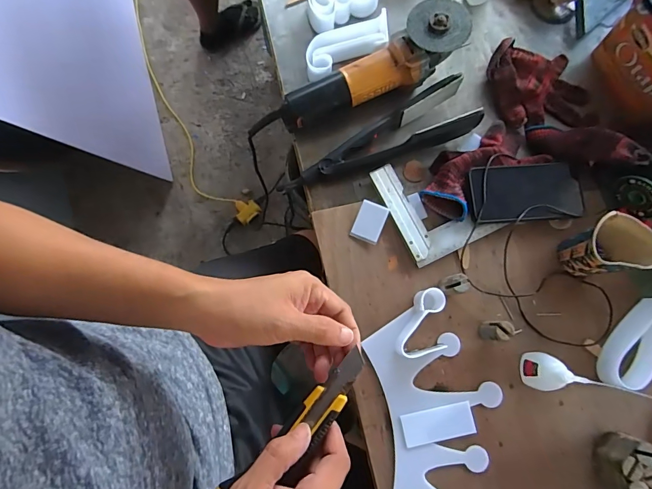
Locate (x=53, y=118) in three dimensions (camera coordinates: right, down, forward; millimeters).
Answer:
(-670, -311, 957)

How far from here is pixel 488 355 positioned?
0.523 metres

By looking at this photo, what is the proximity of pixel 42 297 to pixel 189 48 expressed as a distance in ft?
4.486

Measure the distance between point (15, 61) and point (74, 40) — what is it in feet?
0.794

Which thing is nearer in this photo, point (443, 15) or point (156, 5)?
point (443, 15)

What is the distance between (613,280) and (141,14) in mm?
1646

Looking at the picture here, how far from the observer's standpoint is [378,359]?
0.513m

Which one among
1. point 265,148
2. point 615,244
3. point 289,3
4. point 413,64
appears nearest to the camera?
point 615,244

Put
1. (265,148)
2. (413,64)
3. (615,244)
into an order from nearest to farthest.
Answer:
(615,244) < (413,64) < (265,148)

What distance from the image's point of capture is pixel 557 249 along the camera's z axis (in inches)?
21.52

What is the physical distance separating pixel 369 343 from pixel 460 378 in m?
0.129

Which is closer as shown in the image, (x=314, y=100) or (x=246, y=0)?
(x=314, y=100)

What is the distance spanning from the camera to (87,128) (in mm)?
1044

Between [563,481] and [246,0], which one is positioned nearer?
[563,481]

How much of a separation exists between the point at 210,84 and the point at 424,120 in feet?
3.442

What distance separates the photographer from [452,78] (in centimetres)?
55.1

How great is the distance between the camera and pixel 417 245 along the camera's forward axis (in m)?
0.532

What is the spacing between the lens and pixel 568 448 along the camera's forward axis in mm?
499

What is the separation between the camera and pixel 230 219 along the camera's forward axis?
4.220 feet

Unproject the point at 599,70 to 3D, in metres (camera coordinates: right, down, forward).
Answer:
(0.444, -0.283, 0.632)

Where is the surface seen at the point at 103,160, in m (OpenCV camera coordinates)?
(-0.608, -0.230, 1.059)

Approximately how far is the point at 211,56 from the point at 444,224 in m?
1.238

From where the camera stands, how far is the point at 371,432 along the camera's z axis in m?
0.494
